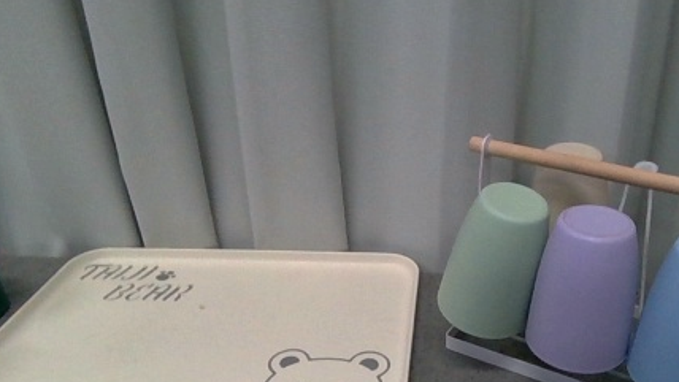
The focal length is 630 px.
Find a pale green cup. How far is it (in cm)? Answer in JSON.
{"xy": [486, 287], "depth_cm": 48.2}
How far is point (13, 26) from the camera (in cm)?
57.2
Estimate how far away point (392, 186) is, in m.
0.65
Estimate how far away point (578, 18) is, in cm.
56.5
